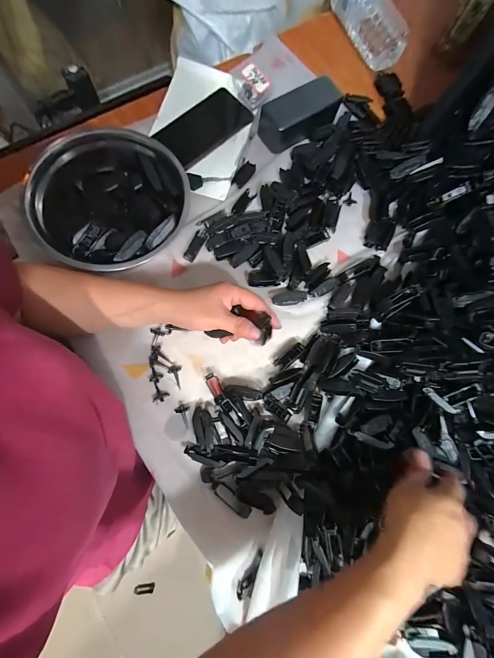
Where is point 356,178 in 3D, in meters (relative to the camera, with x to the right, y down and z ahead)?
(0.174, -0.239, 0.455)

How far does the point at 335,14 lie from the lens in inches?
20.25

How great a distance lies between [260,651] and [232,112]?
25.37 inches

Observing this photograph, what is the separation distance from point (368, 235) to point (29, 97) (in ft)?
3.776

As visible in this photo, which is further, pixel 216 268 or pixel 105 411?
pixel 216 268

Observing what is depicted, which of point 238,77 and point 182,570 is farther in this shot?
point 182,570

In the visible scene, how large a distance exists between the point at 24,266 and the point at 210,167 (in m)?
0.289

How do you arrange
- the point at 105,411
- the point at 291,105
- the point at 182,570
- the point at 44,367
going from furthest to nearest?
the point at 182,570 > the point at 291,105 > the point at 105,411 > the point at 44,367

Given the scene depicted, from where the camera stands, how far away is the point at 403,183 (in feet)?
1.467

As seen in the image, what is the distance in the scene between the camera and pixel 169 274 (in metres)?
0.413

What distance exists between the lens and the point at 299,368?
0.400 metres

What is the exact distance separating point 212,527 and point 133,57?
149.7cm

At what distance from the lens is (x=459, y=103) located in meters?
0.401

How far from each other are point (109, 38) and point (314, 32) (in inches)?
37.90

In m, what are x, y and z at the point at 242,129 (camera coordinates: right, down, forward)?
(-0.007, -0.317, 0.455)

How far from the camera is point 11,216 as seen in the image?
422 mm

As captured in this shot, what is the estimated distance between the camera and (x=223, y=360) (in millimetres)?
399

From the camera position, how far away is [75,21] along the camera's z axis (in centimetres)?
104.0

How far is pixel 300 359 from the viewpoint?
0.401 meters

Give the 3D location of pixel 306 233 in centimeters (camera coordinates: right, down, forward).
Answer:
(9.0, -14.5, 43.6)

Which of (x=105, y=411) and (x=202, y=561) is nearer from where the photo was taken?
(x=105, y=411)

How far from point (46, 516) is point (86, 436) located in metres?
0.070

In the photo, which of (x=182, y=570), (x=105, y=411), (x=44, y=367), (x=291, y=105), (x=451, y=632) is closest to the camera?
(x=44, y=367)
